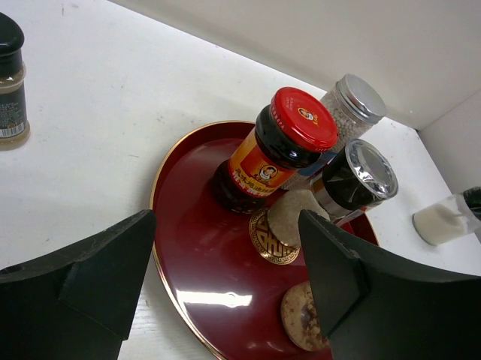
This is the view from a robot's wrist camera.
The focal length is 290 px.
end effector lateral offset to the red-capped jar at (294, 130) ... 51 mm right.
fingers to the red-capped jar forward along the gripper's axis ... 93 mm.
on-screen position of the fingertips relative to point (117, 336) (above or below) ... Above.
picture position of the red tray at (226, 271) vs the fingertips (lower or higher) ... Lower.
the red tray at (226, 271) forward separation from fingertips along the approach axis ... 33 mm.
